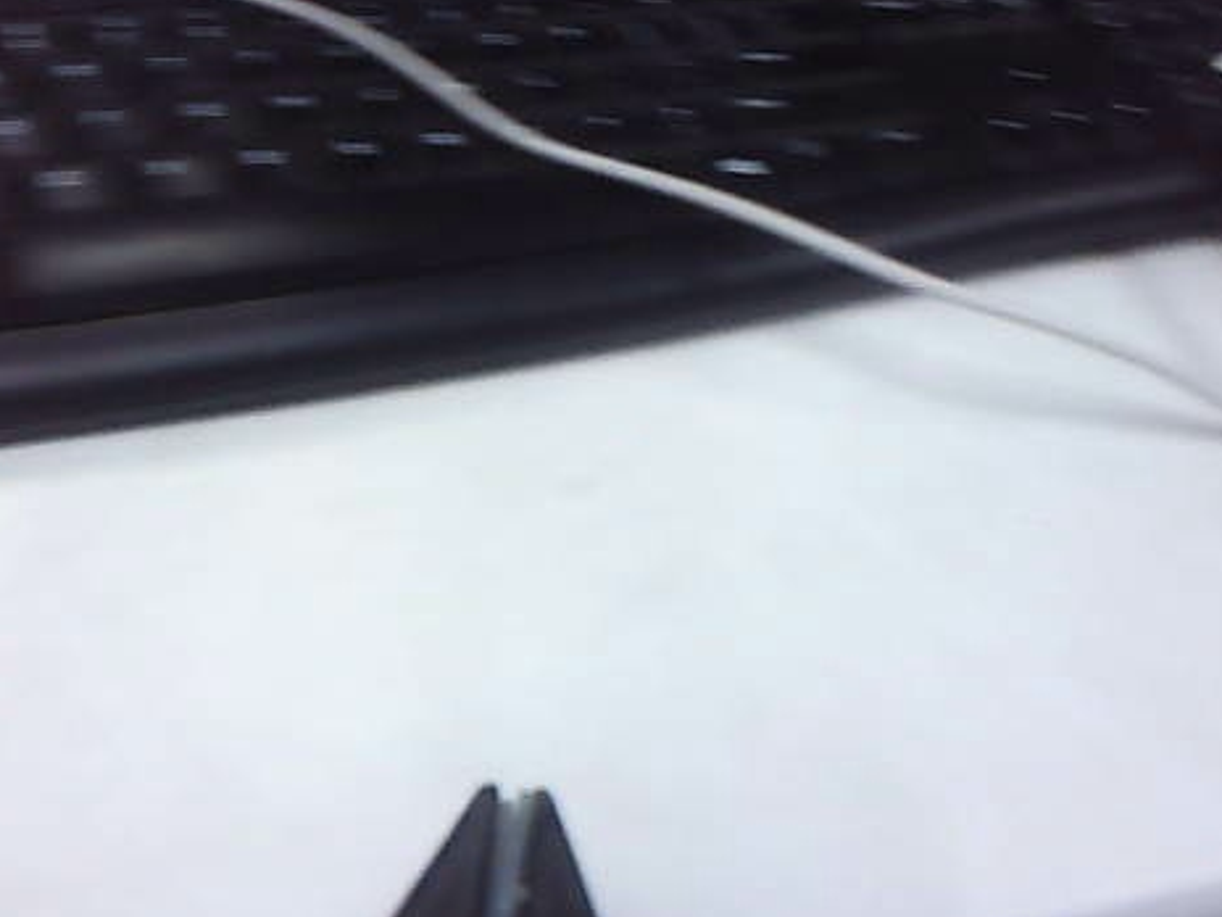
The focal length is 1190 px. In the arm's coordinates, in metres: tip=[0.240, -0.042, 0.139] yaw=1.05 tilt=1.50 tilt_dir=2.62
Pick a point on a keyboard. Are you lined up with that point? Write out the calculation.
Keyboard: pixel (422, 106)
Where the gripper would land if it went straight down: below the image
Gap right in the image ≈ -0.038 m
Gap up in the image ≈ 0.191 m
Image right, in the arm's axes = (cos(yaw), sin(yaw)) = (cos(1.05), sin(1.05)) = (0.498, 0.867)
Image up, in the arm's axes = (-sin(yaw), cos(yaw)) = (-0.867, 0.498)
Move = gap right × image right + gap up × image up = -0.038 × (0.498, 0.867) + 0.191 × (-0.867, 0.498) = (-0.185, 0.062) m
Target = tip + move = (0.240, -0.042) + (-0.185, 0.062) = (0.055, 0.020) m
Distance to move = √((-0.185)² + 0.062²) = 0.195 m
Lined up (within 0.02 m)? 0.195 ≥ 0.02, so no
